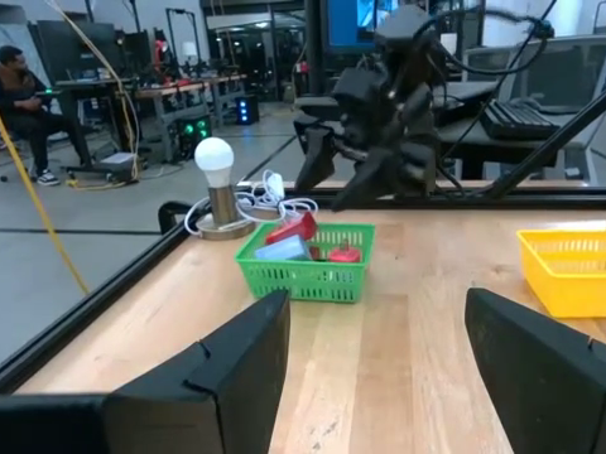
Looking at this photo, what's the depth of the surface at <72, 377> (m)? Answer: 0.390 m
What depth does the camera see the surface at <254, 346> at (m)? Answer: 0.077 m
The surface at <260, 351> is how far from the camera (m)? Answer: 0.080 m
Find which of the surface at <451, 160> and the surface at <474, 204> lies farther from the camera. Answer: the surface at <451, 160>
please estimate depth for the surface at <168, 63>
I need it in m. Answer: 4.752 m
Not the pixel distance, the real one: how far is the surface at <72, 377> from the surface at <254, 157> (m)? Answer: 3.854 m
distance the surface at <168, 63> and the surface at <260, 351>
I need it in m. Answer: 5.250 m
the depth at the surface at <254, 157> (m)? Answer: 4.143 m
